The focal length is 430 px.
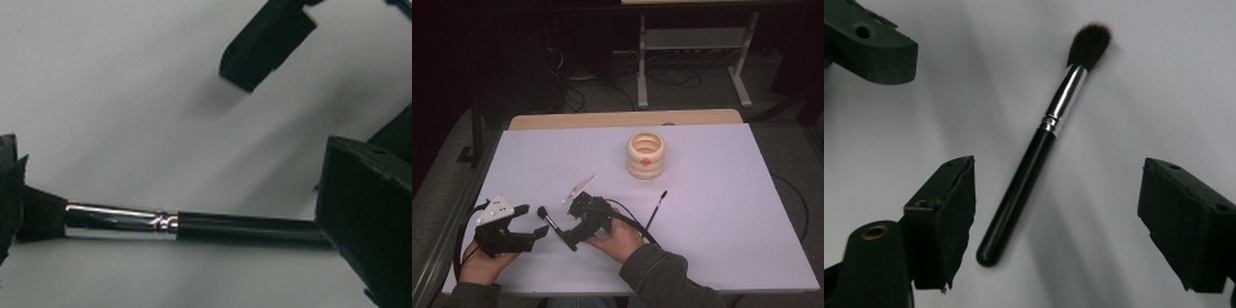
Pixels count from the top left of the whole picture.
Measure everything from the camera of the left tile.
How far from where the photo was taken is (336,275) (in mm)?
188

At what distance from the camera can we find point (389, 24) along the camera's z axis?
0.950 feet

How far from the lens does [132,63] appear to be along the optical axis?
23.9cm

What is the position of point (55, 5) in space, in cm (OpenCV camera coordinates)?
(-9.7, -9.7, 25.9)

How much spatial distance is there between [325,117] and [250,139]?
44 mm

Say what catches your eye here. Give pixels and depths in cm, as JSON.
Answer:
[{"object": "brush", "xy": [178, 225], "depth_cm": 18.2}]

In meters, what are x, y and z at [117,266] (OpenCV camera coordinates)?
(-0.036, 0.046, 0.172)

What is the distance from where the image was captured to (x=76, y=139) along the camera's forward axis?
20.4 centimetres

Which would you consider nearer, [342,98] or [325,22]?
[342,98]

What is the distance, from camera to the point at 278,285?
18.0cm

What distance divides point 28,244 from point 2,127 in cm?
6.6

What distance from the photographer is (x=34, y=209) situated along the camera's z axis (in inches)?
6.73

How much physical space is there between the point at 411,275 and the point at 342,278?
0.112 metres

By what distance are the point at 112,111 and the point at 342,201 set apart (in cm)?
14.5

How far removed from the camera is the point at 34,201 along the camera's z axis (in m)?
0.172

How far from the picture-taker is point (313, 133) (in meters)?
0.229

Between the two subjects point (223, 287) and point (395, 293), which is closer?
point (395, 293)

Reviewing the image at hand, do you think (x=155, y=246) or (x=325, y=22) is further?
(x=325, y=22)
